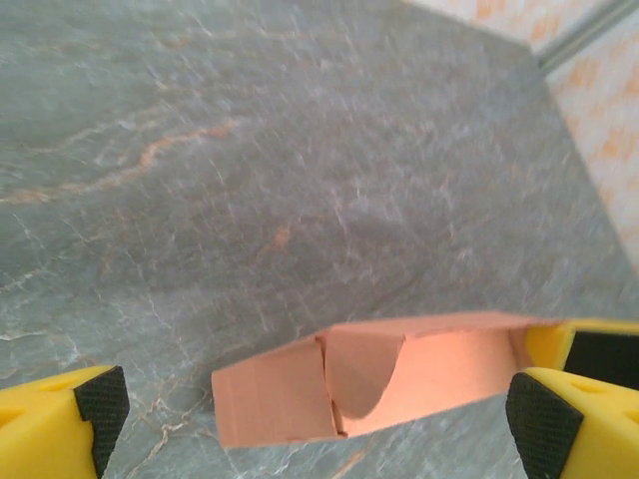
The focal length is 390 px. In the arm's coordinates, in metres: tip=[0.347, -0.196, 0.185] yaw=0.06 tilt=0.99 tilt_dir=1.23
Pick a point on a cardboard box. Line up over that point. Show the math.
Cardboard box: pixel (351, 379)
Going straight down, the gripper lands at: (175, 407)
Gap right in the image ~ 0.036 m
Gap up in the image ~ 0.006 m
Image right, in the arm's axes = (cos(yaw), sin(yaw)) = (cos(0.06), sin(0.06)) = (0.998, 0.060)
Image up, in the arm's axes = (-sin(yaw), cos(yaw)) = (-0.060, 0.998)
Move = gap right * image right + gap up * image up = 0.036 * (0.998, 0.060) + 0.006 * (-0.060, 0.998) = (0.036, 0.008) m
New position = tip + move = (0.347, -0.196) + (0.036, 0.008) = (0.383, -0.188) m
Length of the move = sqrt(0.036**2 + 0.008**2) = 0.037 m
Already lined up (within 0.02 m)? 0.037 >= 0.02, so no
